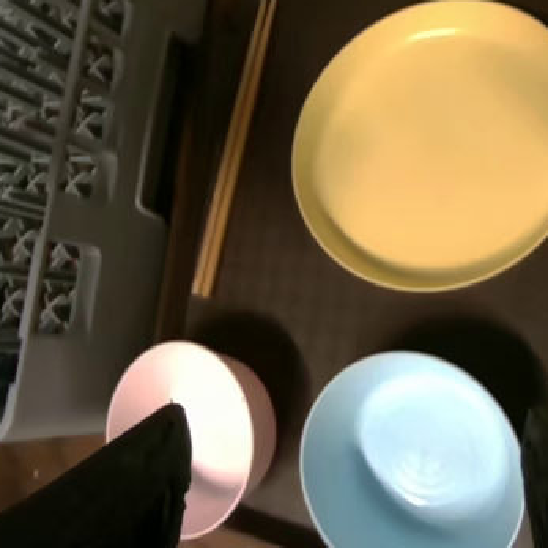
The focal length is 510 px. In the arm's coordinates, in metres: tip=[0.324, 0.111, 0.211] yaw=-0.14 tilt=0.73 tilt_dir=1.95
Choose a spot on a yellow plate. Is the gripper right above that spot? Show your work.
Yellow plate: pixel (443, 133)
Spot straight below the gripper: (505, 389)
Gap right in the picture ≈ -0.029 m
Gap up in the picture ≈ 0.157 m
Picture right, in the arm's axes = (cos(yaw), sin(yaw)) = (cos(-0.14), sin(-0.14)) = (0.990, -0.140)
Picture up, in the arm's axes = (-sin(yaw), cos(yaw)) = (0.140, 0.990)
Move = gap right × picture right + gap up × picture up = -0.029 × (0.990, -0.140) + 0.157 × (0.140, 0.990) = (-0.007, 0.159) m
New position = tip + move = (0.324, 0.111) + (-0.007, 0.159) = (0.317, 0.270) m
Length of the move = √((-0.007)² + 0.159²) = 0.159 m
Lined up (within 0.02 m)? 0.159 ≥ 0.02, so no
